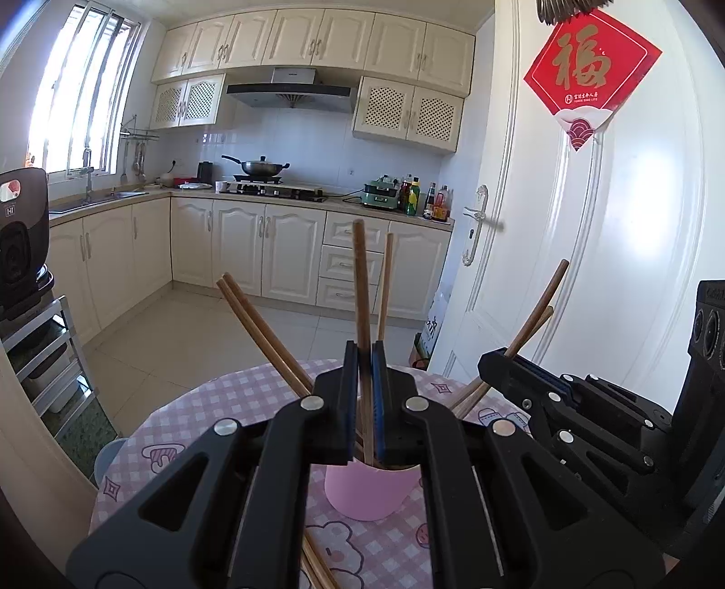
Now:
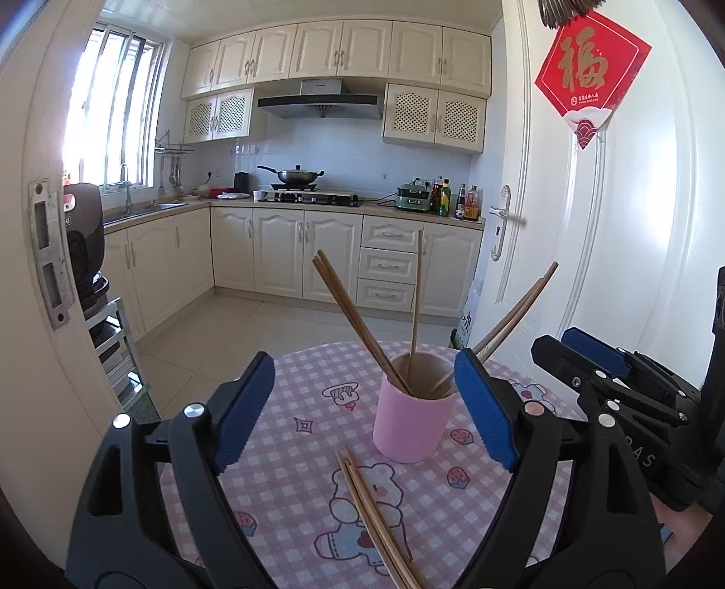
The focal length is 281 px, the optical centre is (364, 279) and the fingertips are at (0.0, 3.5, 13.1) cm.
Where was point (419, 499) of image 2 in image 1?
[383, 564]
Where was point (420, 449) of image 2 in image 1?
[382, 509]
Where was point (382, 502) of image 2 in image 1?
[338, 568]
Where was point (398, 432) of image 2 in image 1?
[356, 492]
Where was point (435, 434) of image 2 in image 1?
[398, 494]
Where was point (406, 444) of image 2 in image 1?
[365, 506]
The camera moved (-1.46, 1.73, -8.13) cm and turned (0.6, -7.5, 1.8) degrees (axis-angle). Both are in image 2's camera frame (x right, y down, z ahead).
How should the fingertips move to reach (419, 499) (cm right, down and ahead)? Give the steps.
Same point in image 1: (383, 564)
Lens distortion: too large to triangulate
Depth by eye ≈ 21.6 cm
Right of the camera ≈ 5.6 cm
Down from the camera ≈ 22.5 cm
Offset = (right, down, depth) − fingertips = (5.6, 22.5, 21.6) − (0.0, 3.5, 13.1) = (5.6, 19.0, 8.5) cm
Between the fingers? no
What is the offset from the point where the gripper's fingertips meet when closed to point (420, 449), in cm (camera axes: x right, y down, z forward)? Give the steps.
Same point in image 1: (382, 509)
Lens distortion: too large to triangulate
Depth by eye ≈ 25.5 cm
Right of the camera ≈ 6.0 cm
Down from the camera ≈ 18.2 cm
Offset = (right, down, depth) − fingertips = (6.0, 18.2, 25.5) − (0.0, 3.5, 13.1) = (6.0, 14.7, 12.4) cm
Between the fingers? no
